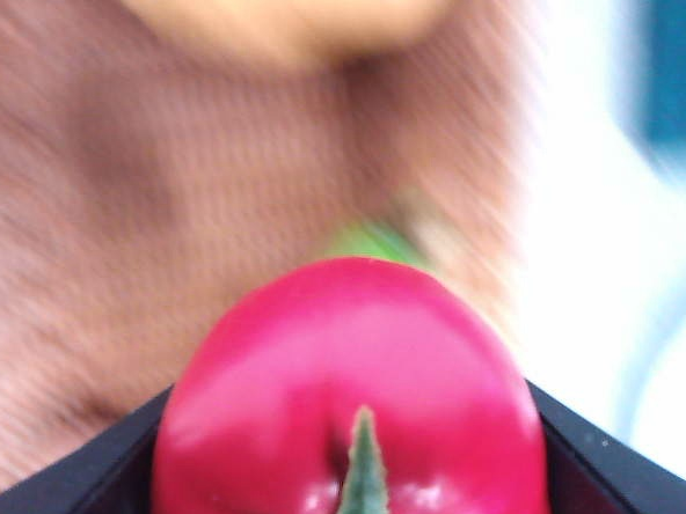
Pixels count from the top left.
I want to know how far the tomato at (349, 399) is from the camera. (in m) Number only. 0.076
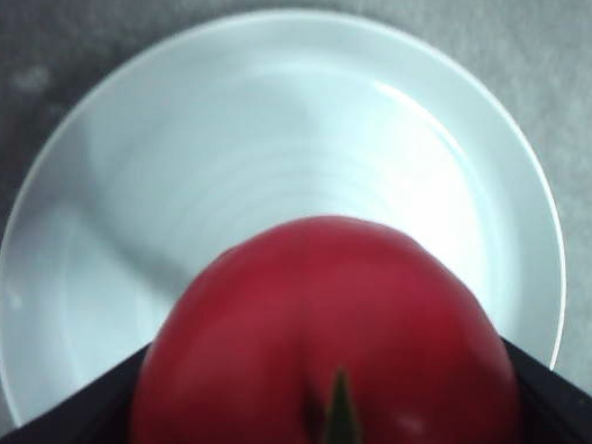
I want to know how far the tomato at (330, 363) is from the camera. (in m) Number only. 0.074
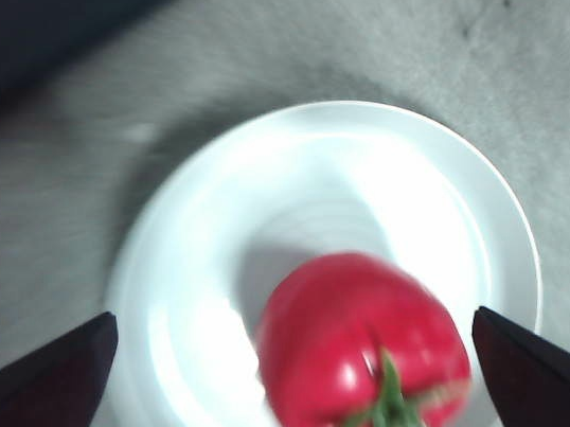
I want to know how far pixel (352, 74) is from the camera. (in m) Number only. 0.206
